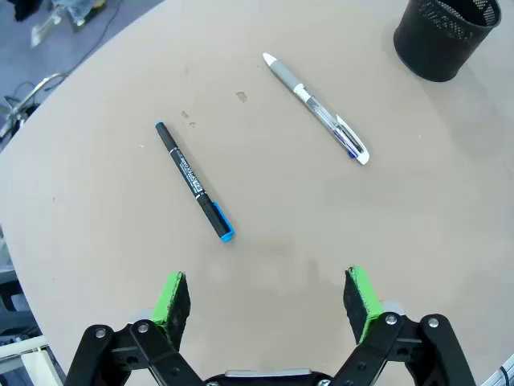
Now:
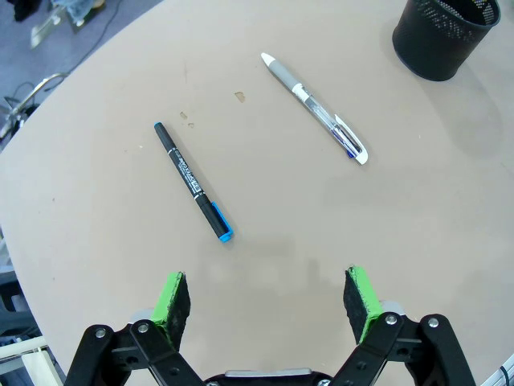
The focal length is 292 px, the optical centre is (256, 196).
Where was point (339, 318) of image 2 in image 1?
[338, 318]
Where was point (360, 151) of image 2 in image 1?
[361, 151]
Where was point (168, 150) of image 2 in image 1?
[169, 150]
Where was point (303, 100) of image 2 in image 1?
[305, 100]
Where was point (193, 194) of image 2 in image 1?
[195, 193]
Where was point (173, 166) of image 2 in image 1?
[174, 165]
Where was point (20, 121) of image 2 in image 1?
[20, 120]
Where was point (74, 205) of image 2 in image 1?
[74, 205]
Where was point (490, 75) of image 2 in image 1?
[490, 76]
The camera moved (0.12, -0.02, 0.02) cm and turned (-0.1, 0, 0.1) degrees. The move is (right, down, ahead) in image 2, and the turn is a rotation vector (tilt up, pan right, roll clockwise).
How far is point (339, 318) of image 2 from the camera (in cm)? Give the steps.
Same point in image 1: (338, 318)
Lens distortion: too large to triangulate
Depth by eye ≈ 22.9 cm
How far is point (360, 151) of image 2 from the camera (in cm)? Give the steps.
Same point in image 1: (361, 151)
Lens distortion: too large to triangulate
Depth by eye ≈ 24.1 cm
